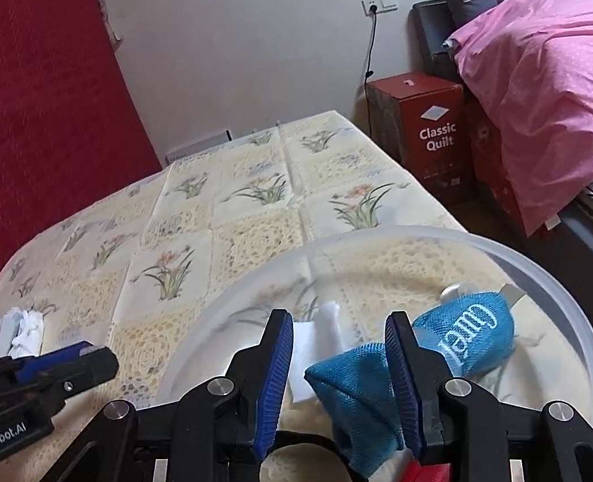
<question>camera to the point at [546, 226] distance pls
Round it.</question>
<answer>The point at [546, 226] sits about 81 centimetres away.</answer>
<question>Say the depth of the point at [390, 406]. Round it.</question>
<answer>I'd estimate 11 centimetres.</answer>
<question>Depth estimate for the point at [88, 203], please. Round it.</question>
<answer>I'd say 118 centimetres.</answer>
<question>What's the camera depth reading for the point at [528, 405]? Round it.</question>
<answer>Its depth is about 13 centimetres.</answer>
